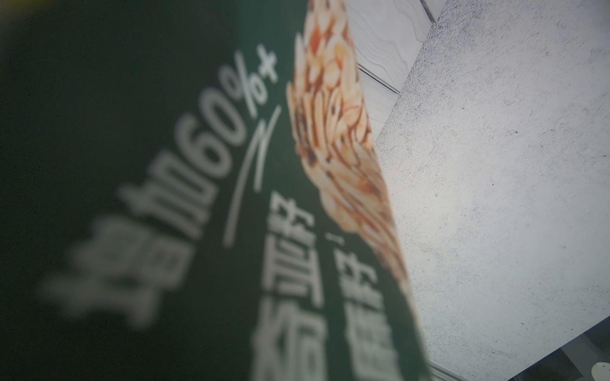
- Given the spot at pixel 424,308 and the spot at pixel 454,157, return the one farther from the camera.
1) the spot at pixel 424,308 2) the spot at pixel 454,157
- 1
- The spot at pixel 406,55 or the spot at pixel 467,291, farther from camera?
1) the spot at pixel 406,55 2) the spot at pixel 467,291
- 2
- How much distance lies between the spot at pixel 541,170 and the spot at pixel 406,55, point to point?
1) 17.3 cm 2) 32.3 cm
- 2
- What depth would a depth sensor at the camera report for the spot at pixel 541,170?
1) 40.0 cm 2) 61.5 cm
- 1
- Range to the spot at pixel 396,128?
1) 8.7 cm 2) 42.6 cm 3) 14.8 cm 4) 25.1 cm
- 2
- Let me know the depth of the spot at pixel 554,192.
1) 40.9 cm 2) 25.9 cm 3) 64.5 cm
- 1
